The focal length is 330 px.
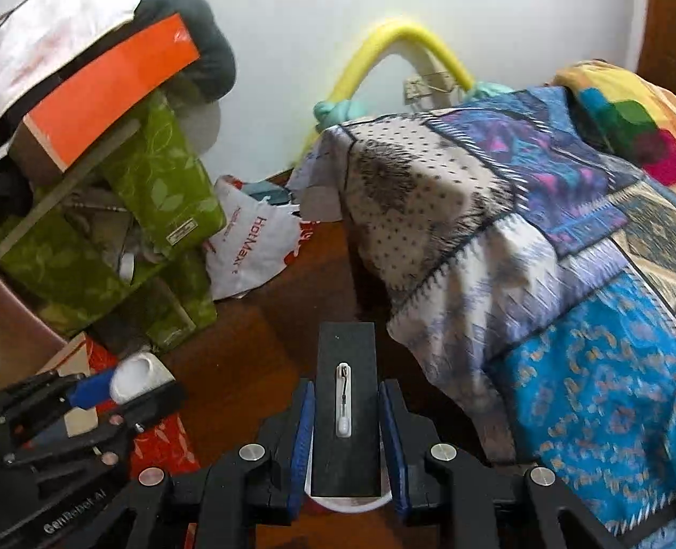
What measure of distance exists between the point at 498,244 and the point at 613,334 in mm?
141

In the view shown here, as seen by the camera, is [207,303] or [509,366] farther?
[207,303]

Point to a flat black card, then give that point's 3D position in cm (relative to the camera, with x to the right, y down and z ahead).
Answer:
(346, 410), at (0.3, 4.8, 11.1)

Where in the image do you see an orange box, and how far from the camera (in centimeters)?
[106, 95], 27.7 centimeters

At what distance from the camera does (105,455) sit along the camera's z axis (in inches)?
3.56

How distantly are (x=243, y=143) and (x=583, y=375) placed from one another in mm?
994

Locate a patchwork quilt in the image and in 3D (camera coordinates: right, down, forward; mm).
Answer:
[591,330], at (230, 44, 231)

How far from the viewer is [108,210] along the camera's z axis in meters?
0.446

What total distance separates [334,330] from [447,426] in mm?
589

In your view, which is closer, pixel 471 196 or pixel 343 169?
pixel 471 196

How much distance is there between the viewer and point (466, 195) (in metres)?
0.279

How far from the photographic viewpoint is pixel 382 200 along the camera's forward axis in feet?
1.266

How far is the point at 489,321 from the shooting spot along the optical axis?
289 millimetres

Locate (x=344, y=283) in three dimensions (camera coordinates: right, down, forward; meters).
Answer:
(0.016, 0.022, 0.852)

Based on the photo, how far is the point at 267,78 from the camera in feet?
2.688

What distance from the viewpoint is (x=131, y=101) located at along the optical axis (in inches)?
12.28

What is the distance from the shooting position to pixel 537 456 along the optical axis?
0.758 ft

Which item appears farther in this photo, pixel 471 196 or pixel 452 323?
pixel 452 323

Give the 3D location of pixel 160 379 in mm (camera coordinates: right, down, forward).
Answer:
(-105, 59, 167)

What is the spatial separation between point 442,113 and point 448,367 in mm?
331
